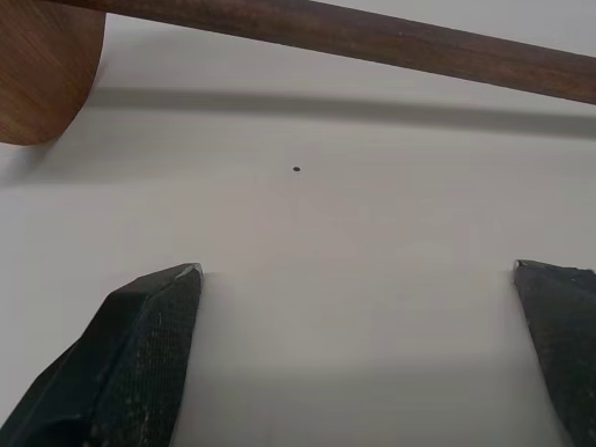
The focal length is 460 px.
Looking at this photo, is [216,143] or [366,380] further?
[216,143]

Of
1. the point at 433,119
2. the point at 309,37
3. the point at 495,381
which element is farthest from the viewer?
the point at 433,119

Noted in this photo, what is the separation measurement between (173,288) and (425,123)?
0.291ft

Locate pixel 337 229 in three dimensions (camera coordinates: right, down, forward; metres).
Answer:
(0.010, 0.002, 0.115)

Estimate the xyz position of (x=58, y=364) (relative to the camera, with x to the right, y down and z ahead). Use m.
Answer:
(-0.035, 0.021, 0.067)

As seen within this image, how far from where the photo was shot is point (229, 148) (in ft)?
0.435

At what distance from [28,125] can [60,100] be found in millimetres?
12

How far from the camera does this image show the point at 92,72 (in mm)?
153

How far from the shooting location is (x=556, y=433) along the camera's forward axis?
0.080 m

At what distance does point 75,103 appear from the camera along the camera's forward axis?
14.5cm

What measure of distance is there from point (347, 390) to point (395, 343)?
0.015 m

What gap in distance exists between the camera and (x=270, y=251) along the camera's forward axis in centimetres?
11.2

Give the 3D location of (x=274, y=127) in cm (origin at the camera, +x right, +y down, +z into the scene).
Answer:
(-0.7, -2.8, 13.8)

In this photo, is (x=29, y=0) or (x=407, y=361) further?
(x=29, y=0)

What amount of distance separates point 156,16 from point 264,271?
67 millimetres

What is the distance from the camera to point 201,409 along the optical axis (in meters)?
0.088

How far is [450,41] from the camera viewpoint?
11.3cm

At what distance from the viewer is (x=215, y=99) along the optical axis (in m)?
0.148

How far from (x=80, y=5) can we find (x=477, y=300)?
0.392 ft

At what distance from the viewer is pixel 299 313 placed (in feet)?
0.334

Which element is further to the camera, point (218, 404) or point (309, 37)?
point (309, 37)

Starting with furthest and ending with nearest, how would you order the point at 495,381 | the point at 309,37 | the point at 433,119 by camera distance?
the point at 433,119 > the point at 309,37 > the point at 495,381
